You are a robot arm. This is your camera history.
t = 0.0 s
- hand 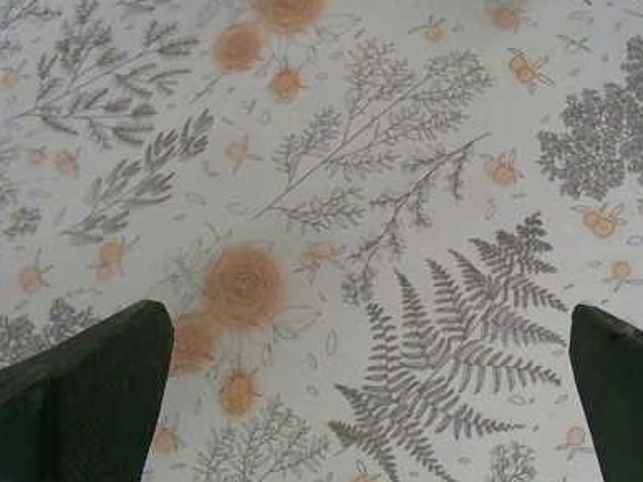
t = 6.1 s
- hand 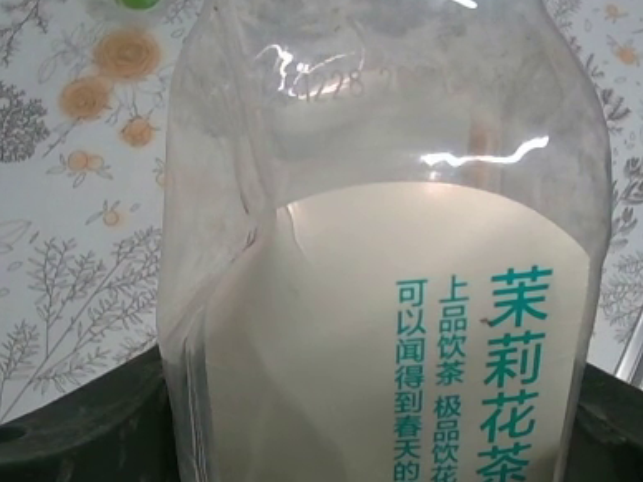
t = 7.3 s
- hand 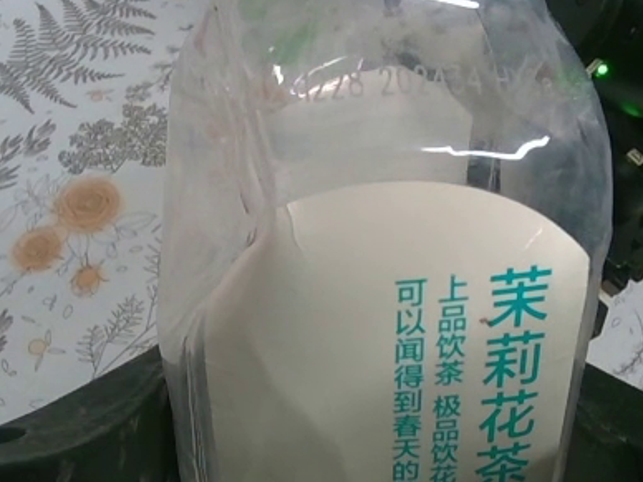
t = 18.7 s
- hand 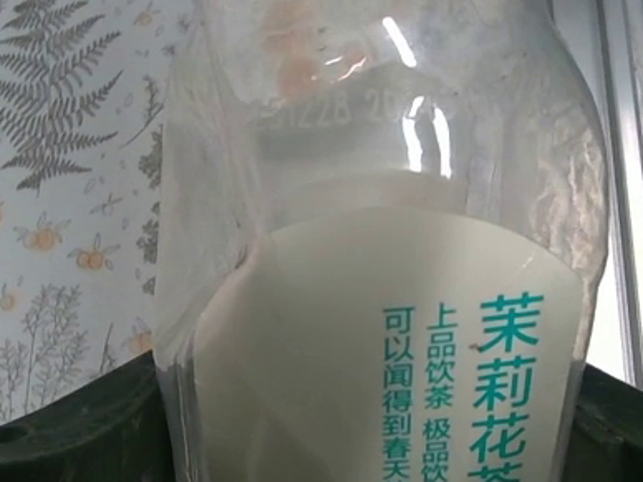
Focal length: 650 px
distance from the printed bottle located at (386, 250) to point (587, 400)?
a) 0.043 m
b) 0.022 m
a)
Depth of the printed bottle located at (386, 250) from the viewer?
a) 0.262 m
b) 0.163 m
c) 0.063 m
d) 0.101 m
c)
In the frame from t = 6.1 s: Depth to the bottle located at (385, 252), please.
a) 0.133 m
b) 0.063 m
b)
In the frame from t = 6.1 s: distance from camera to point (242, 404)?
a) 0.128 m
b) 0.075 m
b)
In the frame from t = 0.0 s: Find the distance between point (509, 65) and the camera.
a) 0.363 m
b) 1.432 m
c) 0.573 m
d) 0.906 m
a)
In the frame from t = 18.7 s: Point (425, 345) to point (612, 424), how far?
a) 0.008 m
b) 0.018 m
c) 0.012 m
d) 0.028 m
d)
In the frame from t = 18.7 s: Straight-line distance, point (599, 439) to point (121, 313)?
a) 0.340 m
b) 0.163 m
a)
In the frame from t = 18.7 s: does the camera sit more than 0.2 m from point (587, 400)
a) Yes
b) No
b)
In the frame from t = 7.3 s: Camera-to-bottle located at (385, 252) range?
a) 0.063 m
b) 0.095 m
a)
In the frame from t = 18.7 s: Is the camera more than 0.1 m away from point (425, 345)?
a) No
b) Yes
a)
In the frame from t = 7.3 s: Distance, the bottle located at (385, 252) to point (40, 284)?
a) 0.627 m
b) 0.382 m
b)
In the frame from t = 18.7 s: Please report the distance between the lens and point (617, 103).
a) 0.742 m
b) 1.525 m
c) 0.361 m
c)
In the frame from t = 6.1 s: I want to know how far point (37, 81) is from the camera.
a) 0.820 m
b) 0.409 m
b)
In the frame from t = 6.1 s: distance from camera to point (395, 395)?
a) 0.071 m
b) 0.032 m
a)
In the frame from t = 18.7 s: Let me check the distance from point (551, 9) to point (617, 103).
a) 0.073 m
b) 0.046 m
a)
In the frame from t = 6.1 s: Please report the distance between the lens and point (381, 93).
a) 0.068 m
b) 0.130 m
a)
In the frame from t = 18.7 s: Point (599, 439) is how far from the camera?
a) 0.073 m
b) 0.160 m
a)
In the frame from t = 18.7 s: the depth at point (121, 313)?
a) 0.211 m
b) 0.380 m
b)
